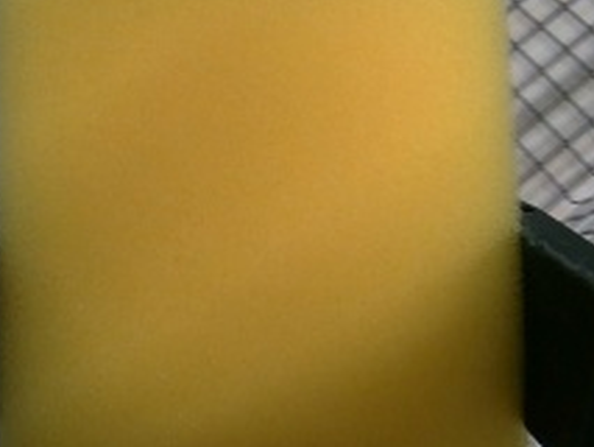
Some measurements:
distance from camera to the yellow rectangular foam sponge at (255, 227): 8 centimetres
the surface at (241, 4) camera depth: 7 centimetres
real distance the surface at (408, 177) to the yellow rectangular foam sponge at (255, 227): 2 centimetres
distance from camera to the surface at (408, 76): 8 centimetres
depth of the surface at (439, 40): 8 centimetres
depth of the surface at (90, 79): 7 centimetres
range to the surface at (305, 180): 8 centimetres
